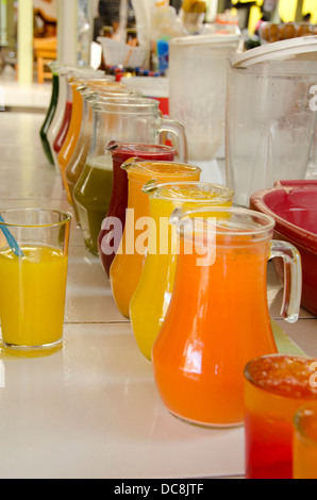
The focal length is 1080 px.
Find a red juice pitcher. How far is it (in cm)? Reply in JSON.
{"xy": [122, 187], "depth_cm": 139.8}
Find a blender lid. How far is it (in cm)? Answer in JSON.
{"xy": [205, 39], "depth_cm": 238.2}
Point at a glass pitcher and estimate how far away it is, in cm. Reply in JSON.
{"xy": [220, 312], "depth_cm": 104.8}
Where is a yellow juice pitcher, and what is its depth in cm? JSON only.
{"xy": [166, 253], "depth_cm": 117.2}
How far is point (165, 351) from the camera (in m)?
1.077
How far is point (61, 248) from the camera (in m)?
1.256
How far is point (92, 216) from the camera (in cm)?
158.0
